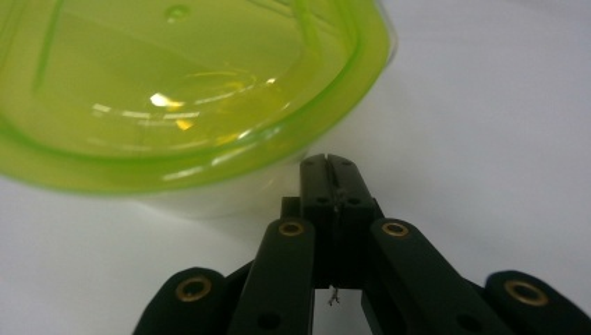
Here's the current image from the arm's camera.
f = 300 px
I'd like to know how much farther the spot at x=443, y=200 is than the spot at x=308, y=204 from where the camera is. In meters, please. about 0.05m
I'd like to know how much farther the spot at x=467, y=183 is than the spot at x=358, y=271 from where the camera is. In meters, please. about 0.05m
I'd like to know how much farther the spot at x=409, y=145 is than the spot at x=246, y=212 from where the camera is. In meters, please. about 0.03m
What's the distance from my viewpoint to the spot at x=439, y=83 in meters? about 0.16m
